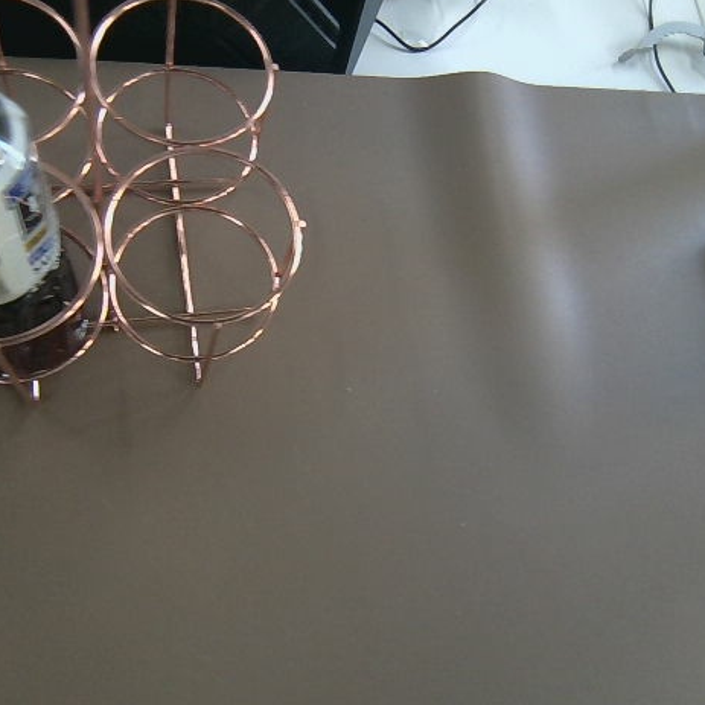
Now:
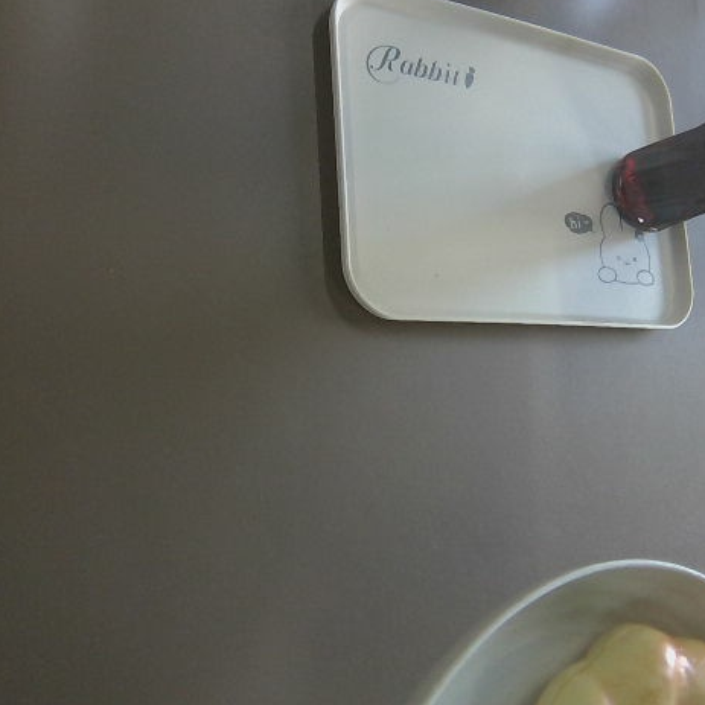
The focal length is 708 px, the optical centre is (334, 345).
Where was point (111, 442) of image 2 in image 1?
[685, 648]
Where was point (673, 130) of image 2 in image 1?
out of view
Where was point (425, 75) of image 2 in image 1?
out of view
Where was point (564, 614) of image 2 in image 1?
out of view
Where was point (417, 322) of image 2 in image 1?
out of view
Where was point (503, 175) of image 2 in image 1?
out of view
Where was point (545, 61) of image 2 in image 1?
out of view
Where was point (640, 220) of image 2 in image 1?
out of view
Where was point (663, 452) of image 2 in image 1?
out of view
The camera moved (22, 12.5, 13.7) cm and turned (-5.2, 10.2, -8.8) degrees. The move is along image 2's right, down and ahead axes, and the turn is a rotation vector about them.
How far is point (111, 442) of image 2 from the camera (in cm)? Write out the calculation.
Match in image 1: (685, 648)
Lens distortion: small
Without the rotation = (685, 648) rotated by (5.2, -10.2, 8.8) degrees = (491, 595)
Shift in x = 491 - 111 = 380 px
Pixels from centre = 491 - 334 = 157 px
Depth = (focal length * move right - pixels from centre * move ahead) / shift = (708 * 22 - 157 * 13.7) / 380 = (15576 - 2150.9) / 380 = 13425.1 / 380 = 35.3 cm
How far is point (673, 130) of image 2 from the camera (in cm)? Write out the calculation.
Match in image 1: out of view, so can't triangulate
Estimated depth ≈ 57.3 cm
